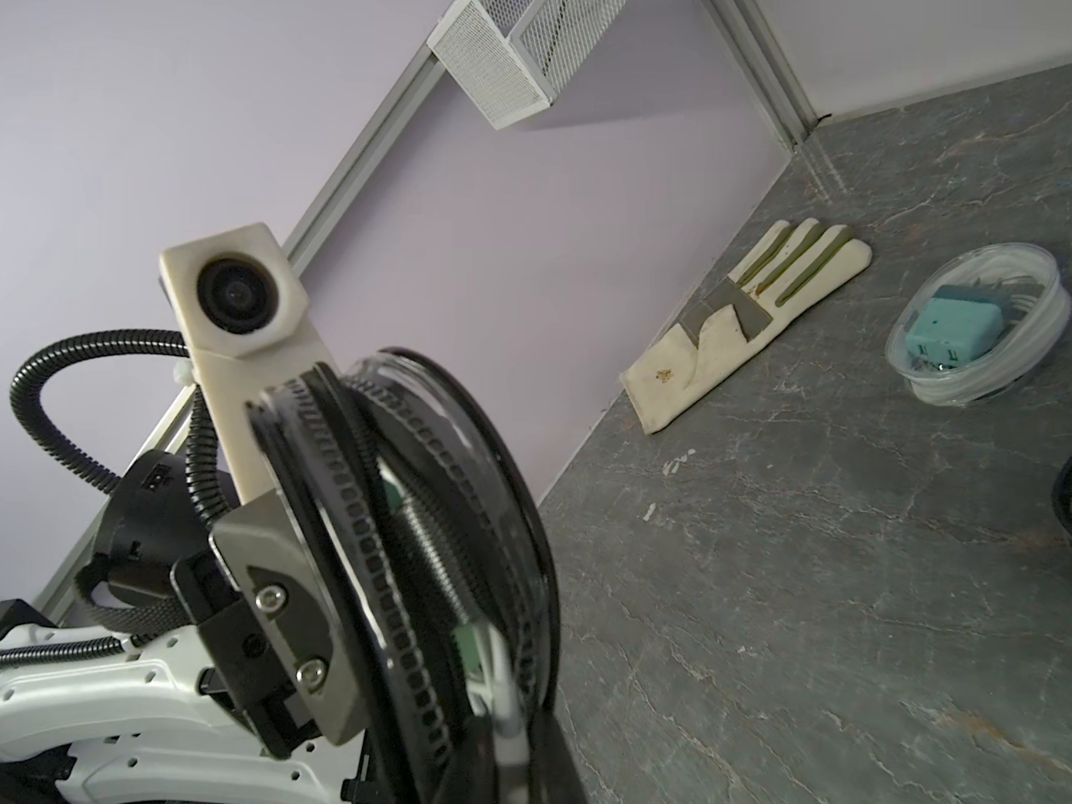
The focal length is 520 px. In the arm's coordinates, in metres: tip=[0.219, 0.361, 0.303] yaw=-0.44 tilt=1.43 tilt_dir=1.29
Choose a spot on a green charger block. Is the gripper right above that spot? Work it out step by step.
Green charger block: pixel (957, 327)
Spot straight below the gripper: (506, 749)
Gap right in the image ≈ 0.163 m
Gap up in the image ≈ 0.276 m
Image right, in the arm's axes = (cos(yaw), sin(yaw)) = (cos(-0.44), sin(-0.44)) = (0.905, -0.426)
Image up, in the arm's axes = (-sin(yaw), cos(yaw)) = (0.426, 0.905)
Move = gap right × image right + gap up × image up = 0.163 × (0.905, -0.426) + 0.276 × (0.426, 0.905) = (0.265, 0.180) m
New position = tip + move = (0.219, 0.361) + (0.265, 0.180) = (0.484, 0.541) m
Distance to move = √(0.265² + 0.180²) = 0.320 m
Lined up (within 0.02 m)? 0.320 ≥ 0.02, so no
